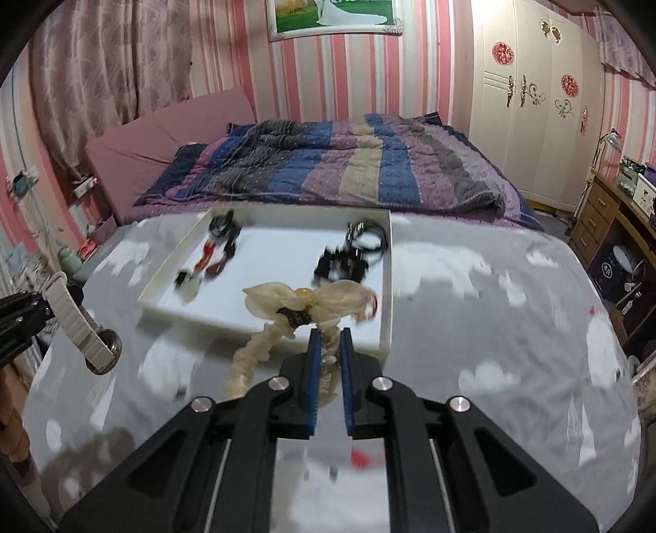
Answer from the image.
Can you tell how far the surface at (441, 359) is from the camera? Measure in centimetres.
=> 24.3 cm.
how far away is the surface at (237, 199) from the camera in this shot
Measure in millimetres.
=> 1092 mm.
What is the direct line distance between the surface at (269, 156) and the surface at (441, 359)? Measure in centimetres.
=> 147.9 cm.
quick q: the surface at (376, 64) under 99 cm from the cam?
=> No.
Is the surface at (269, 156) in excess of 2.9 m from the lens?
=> No.
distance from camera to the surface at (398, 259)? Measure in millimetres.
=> 359 mm.
